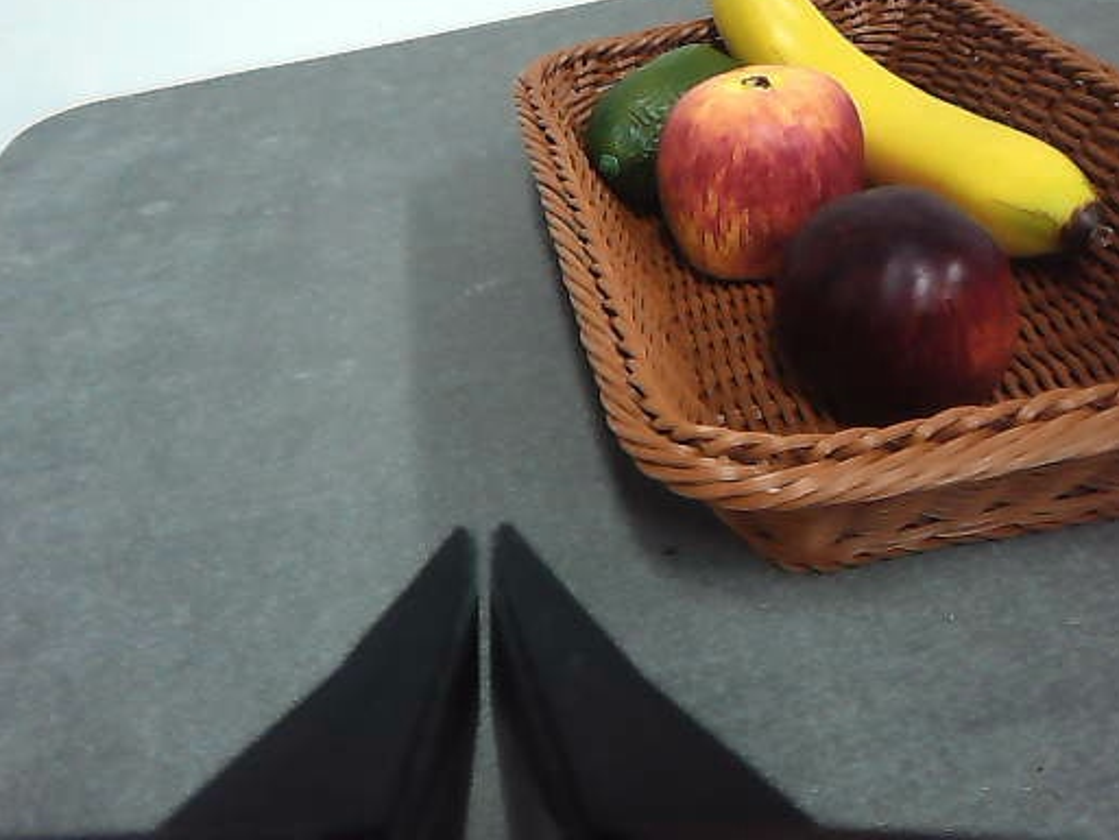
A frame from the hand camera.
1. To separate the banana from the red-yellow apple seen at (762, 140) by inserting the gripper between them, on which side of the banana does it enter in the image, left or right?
Left
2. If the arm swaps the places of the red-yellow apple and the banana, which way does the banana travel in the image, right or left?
Left
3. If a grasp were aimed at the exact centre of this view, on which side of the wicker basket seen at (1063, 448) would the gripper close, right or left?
Left
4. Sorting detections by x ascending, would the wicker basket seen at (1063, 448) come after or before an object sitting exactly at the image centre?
After
